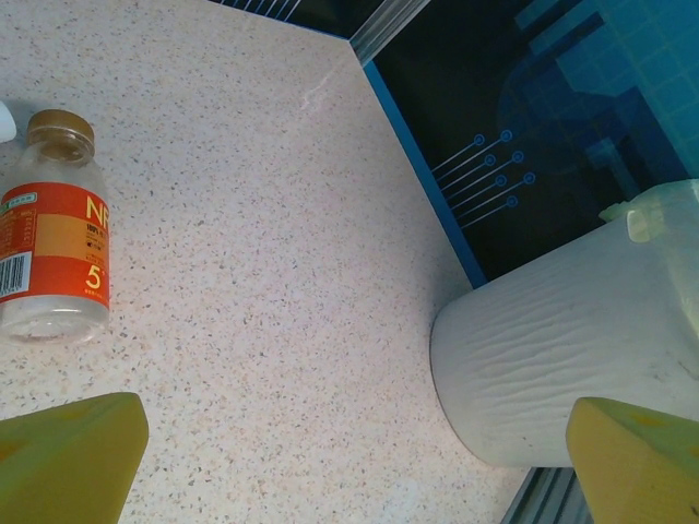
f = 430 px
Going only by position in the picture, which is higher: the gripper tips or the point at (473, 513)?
In the picture, the gripper tips appear higher than the point at (473, 513).
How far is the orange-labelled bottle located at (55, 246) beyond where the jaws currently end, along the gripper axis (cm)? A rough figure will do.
Around 15 cm to go.
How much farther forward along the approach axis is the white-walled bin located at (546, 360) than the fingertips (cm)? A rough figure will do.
25 cm more.
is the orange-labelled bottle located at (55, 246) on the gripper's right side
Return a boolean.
False
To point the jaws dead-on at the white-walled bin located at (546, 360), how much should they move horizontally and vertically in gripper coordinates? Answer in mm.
In gripper coordinates, pointing the fingers straight at the white-walled bin located at (546, 360) calls for a shift of 182 mm to the right and 195 mm down.
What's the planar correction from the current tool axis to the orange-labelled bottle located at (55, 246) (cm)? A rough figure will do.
Move the gripper 17 cm to the left and 3 cm down.
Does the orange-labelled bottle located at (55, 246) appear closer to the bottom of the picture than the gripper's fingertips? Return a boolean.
False.
